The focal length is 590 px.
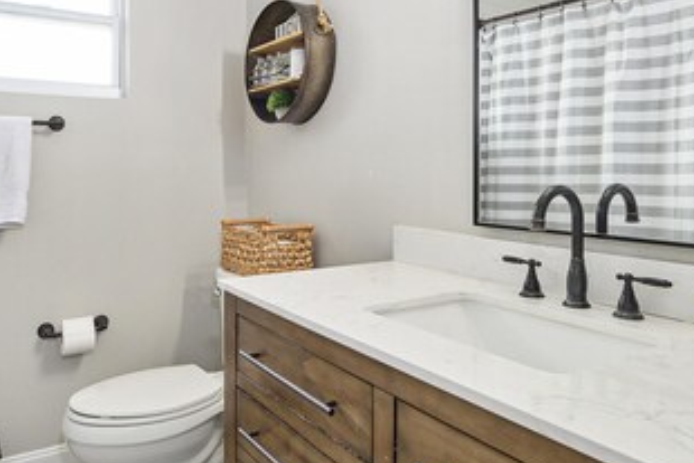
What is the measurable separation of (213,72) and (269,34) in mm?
414

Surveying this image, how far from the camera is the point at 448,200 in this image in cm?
171

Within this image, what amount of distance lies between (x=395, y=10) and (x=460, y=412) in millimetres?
1318

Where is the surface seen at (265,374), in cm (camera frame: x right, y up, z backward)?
(-19, -31, -136)

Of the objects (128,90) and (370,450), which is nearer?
(370,450)

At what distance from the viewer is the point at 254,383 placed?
1.42 meters

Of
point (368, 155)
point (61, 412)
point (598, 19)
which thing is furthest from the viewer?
point (61, 412)

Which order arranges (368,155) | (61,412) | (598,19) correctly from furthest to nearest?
(61,412) > (368,155) > (598,19)

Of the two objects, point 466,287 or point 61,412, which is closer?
point 466,287

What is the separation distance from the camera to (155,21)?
93.4 inches

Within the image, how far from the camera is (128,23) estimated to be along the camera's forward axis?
91.2 inches

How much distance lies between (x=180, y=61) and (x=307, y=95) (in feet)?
2.43

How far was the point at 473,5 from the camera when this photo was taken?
1.54 metres

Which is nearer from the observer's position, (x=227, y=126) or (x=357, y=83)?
(x=357, y=83)

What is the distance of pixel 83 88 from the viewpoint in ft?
7.59

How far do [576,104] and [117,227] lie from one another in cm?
181

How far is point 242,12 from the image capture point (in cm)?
259

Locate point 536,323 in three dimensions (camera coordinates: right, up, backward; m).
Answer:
(0.39, -0.18, -1.31)

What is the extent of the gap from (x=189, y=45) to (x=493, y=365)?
206 centimetres

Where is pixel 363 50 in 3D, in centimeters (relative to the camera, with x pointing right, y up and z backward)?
(5, 62, -194)

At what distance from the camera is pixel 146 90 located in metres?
2.39

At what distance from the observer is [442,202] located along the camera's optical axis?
1727 mm

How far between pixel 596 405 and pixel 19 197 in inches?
79.0
